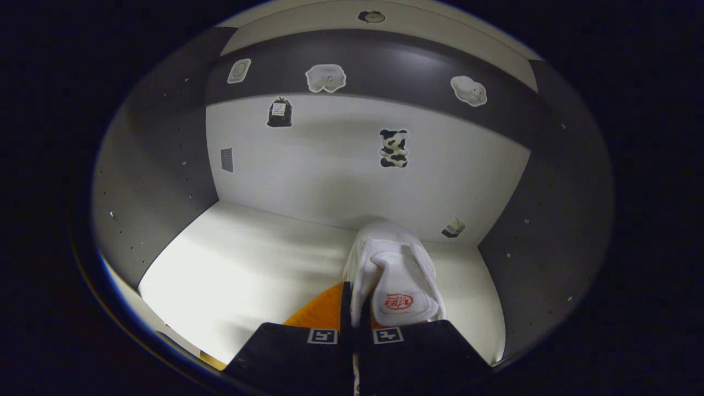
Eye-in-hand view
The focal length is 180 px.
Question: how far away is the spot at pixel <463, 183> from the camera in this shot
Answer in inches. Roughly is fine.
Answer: around 8 inches

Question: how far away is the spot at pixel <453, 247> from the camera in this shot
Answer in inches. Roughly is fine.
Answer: around 10 inches

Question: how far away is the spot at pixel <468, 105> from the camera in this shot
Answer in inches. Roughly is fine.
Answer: around 5 inches

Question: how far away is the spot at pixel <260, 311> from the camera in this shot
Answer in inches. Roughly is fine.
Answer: around 5 inches

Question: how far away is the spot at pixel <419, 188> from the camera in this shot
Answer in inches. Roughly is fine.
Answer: around 8 inches

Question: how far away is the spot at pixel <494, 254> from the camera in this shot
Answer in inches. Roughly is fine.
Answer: around 8 inches

